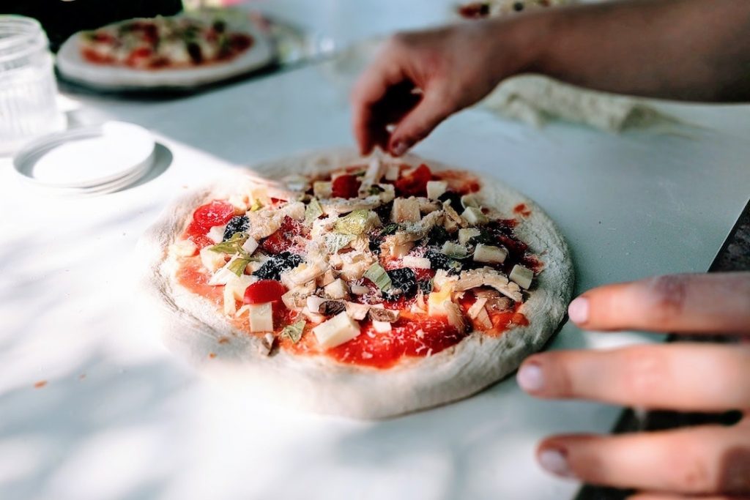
Measure the black olive piece at column 277, row 266 for me, longest side. I need it in mm. Just the number. 32
Measure longest side of the uncooked pizza at column 360, row 282. I need it in mm. Just the number. 266
Tell me the distance from the viewpoint to the black olive piece at column 277, row 266. I need it in mm. Just the number. 554
